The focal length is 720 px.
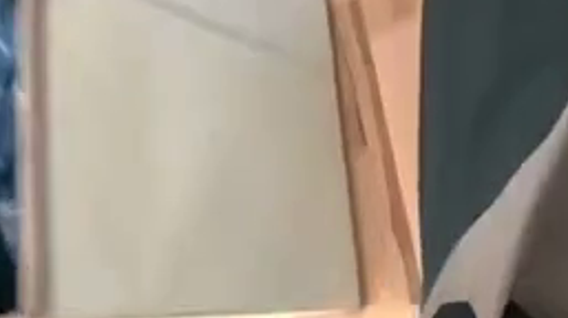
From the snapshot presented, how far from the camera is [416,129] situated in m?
0.416

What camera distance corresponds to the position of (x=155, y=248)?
0.306 meters

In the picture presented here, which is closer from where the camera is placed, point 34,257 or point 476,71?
point 34,257

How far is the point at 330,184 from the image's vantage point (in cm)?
42.2

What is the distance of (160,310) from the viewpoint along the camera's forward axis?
11.81 inches

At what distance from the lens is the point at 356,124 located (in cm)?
44.5

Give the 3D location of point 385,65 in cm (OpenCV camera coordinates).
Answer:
(6.3, -5.7, 43.9)

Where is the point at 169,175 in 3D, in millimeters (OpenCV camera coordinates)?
(-48, 8, 322)

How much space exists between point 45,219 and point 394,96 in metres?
0.228

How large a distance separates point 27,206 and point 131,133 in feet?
0.184

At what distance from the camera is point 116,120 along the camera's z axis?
12.05 inches

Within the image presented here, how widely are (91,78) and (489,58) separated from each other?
19.4 cm

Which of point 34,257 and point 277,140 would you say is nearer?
point 34,257

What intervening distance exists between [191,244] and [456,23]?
18.4 cm

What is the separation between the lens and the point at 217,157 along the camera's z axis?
13.73 inches

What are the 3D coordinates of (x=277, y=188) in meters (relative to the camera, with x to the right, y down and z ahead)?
(-0.002, 0.016, 0.379)

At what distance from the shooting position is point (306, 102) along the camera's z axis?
42.2 cm

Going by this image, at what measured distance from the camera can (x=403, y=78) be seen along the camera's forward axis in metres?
0.429

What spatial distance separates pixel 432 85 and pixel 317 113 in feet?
0.244

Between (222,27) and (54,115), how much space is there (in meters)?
0.117
